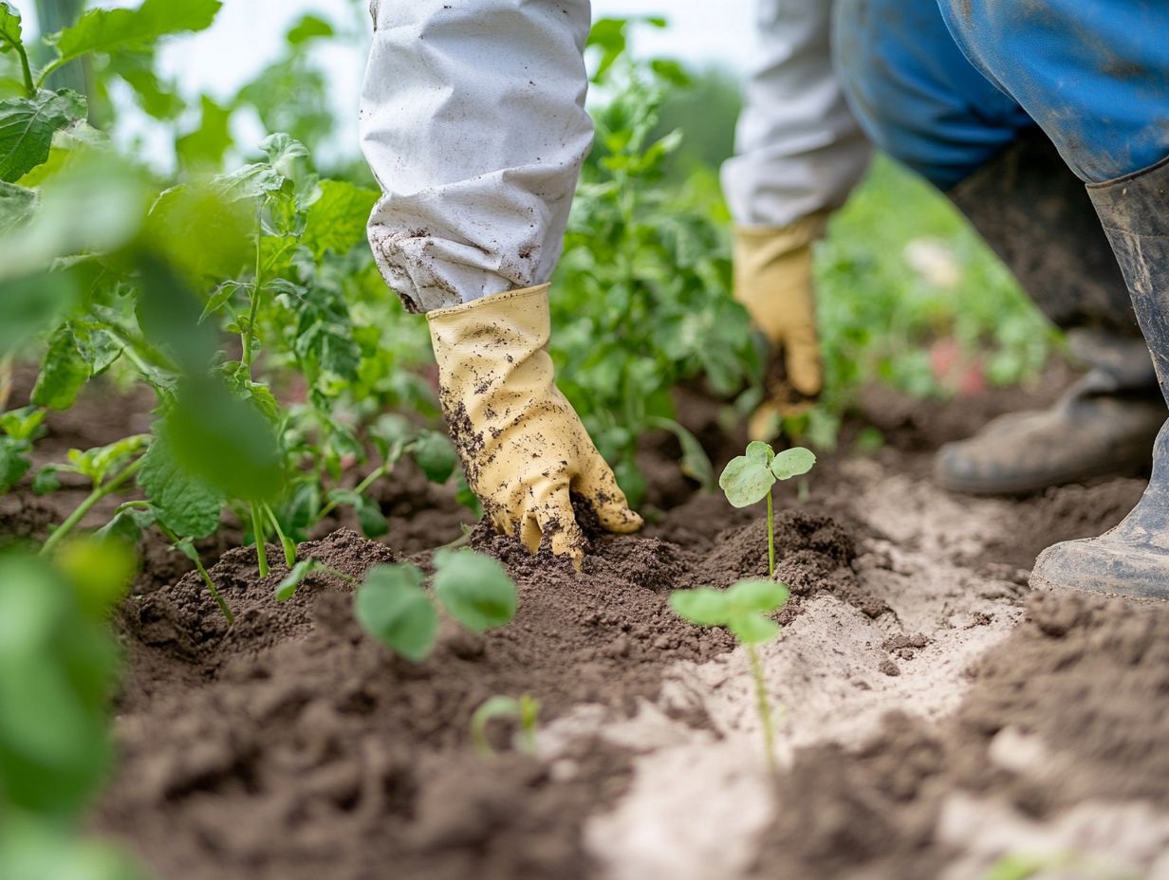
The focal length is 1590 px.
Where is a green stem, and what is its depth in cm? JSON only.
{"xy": [253, 298], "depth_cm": 114.6}
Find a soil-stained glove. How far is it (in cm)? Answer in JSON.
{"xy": [520, 422], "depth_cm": 122.1}
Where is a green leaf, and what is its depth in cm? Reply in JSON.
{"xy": [177, 492], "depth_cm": 111.7}
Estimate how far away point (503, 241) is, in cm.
119.8
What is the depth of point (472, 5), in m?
1.16
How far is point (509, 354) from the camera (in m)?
1.22
